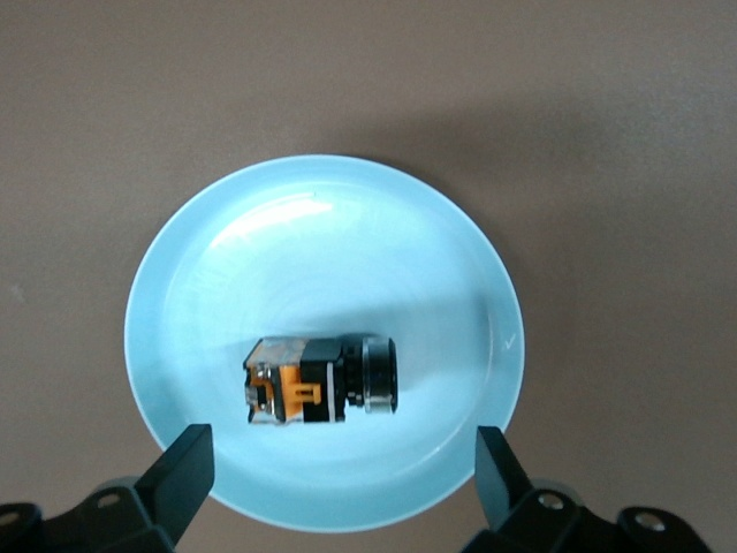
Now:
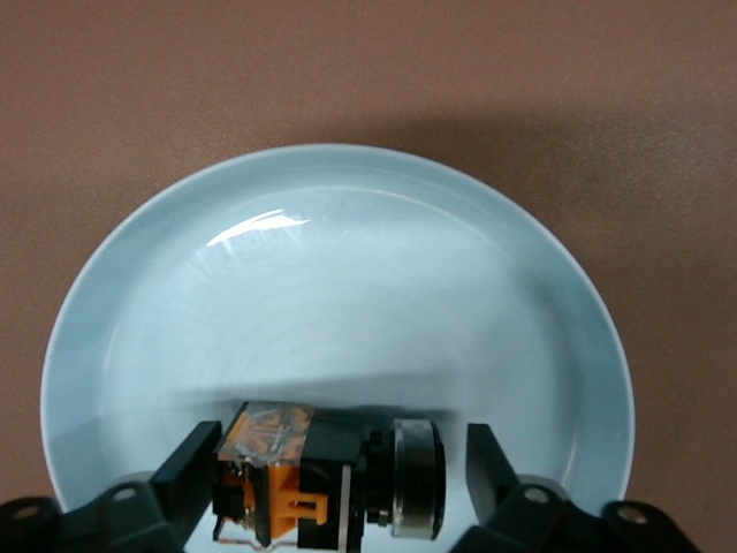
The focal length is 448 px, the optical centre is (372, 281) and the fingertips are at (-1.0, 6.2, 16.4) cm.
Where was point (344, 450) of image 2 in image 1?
[328, 354]
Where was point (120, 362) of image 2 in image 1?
[172, 319]
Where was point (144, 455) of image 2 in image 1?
[194, 384]
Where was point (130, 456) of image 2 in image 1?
[185, 385]
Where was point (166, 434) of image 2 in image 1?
[207, 369]
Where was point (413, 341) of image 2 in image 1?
[373, 285]
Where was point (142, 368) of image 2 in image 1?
[187, 321]
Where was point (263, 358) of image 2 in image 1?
[270, 307]
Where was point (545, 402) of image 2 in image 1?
[466, 322]
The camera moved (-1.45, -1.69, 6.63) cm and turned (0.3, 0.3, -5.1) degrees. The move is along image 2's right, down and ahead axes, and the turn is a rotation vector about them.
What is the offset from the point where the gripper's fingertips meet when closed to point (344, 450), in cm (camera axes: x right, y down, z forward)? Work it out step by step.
Match in image 1: (328, 354)
Lens distortion: small
Corrected for the turn = (328, 354) rotated by (-0.3, -0.3, 5.1) degrees = (319, 352)
Shift in y = 352 − 450 = -98 px
Pixels from centre = 352 − 281 = 71 px
Depth = (focal length × move down − pixels from centre × move ahead) / shift = (448 × (-1.69) − 71 × 6.63) / (-98) = (-757.12 − 470.73) / (-98) = -1227.85 / (-98) = 12.5 cm
Right of the camera = (x − centre x) × depth / focal length = (344 − 372) × 12.5 / 448 = -0.8 cm
Down from the camera = (y − centre y) × depth / focal length = (450 − 281) × 12.5 / 448 = 4.7 cm
Offset = (right, down, depth) − fingertips = (-0.8, 4.7, 12.5) − (-1.0, 6.2, 16.4) = (0.2, -1.5, -3.9) cm
If I closed now, would that point be between the fingertips? maybe
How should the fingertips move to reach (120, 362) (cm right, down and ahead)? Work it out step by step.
Match in image 1: (172, 319)
Lens distortion: small
Corrected for the turn = (172, 319) rotated by (-0.3, -0.3, 5.1) degrees = (166, 303)
Shift in y = 303 − 362 = -59 px
Pixels from centre = 303 − 281 = 22 px
Depth = (focal length × move down − pixels from centre × move ahead) / shift = (448 × (-1.69) − 22 × 6.63) / (-59) = (-757.12 − 145.86) / (-59) = -902.98 / (-59) = 15.3 cm
Right of the camera = (x − centre x) × depth / focal length = (120 − 372) × 15.3 / 448 = -8.6 cm
Down from the camera = (y − centre y) × depth / focal length = (362 − 281) × 15.3 / 448 = 2.8 cm
Offset = (right, down, depth) − fingertips = (-8.6, 2.8, 15.3) − (-1.0, 6.2, 16.4) = (-7.6, -3.4, -1.1) cm
If I closed now, would that point be between the fingertips? no
